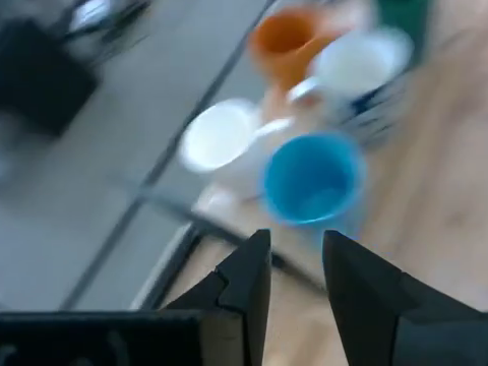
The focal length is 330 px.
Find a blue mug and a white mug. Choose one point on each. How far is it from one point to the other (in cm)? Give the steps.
Blue mug: at (315, 172), depth ~ 32.3 cm
White mug: at (225, 151), depth ~ 31.7 cm
Difference across the image ~ 9.0 cm
Depth difference = 32.3 - 31.7 = 0.6 cm
Straight-line distance = sqrt(difference across the image**2 + depth difference**2) = sqrt(9.0**2 + 0.6**2) = 9.0 cm
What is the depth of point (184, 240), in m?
0.443
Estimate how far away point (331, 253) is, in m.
0.093
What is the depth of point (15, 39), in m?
1.778
